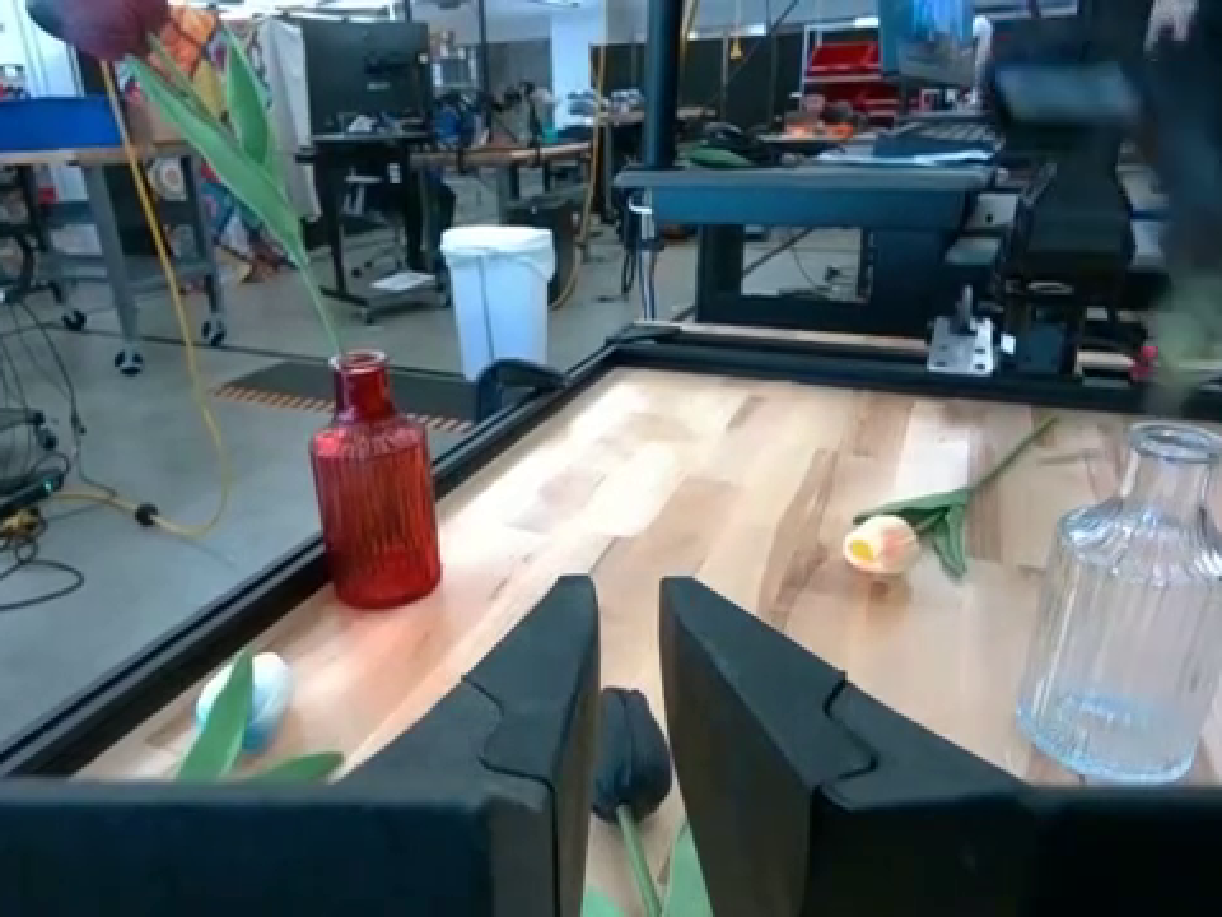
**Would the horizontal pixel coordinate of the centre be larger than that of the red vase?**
yes

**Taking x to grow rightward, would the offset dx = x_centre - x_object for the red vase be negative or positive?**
positive

